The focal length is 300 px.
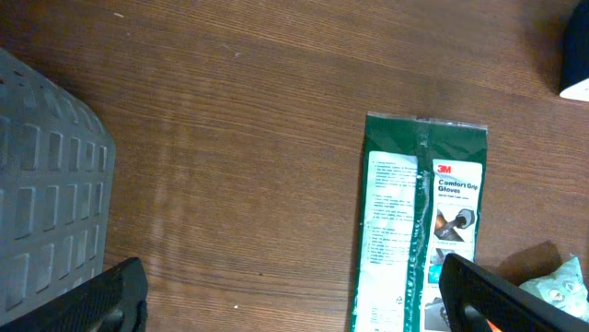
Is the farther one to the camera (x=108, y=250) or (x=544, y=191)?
(x=544, y=191)

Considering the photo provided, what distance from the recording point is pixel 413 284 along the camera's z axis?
0.32 m

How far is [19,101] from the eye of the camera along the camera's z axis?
0.17 meters

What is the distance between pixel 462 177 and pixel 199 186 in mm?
283

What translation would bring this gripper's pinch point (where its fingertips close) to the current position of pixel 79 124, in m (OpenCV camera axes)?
(-0.167, -0.067, 0.135)

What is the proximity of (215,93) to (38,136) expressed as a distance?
0.17 meters

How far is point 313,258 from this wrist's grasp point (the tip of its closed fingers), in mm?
235

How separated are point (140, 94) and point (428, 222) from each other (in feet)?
1.09

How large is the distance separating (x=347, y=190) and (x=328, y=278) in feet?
0.32

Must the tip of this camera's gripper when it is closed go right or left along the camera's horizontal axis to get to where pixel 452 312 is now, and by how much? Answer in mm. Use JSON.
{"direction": "right", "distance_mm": 48}

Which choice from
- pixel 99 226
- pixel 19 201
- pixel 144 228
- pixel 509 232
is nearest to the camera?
pixel 19 201

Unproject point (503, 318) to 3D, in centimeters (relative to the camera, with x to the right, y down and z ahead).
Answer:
(4.8, 3.5, 6.8)

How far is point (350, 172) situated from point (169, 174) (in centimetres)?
19.1

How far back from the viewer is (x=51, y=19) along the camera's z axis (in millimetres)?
305

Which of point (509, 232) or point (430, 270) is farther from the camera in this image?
point (509, 232)

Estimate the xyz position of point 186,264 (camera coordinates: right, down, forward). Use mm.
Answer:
(-113, 101, 308)

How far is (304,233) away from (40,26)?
0.35 meters

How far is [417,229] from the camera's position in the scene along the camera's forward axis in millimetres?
317

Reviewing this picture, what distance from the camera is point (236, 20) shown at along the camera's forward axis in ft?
1.06

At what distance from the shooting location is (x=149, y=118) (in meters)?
0.31

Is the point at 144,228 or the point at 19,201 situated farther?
the point at 144,228

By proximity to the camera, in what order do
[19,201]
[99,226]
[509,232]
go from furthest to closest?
[509,232] → [99,226] → [19,201]

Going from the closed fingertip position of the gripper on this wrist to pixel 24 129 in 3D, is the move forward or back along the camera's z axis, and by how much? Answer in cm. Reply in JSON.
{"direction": "forward", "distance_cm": 7.2}

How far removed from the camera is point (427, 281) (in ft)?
1.04

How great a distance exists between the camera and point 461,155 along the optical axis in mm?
332

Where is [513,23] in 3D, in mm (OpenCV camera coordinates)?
(262, -172, 355)

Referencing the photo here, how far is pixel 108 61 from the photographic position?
30.9 centimetres
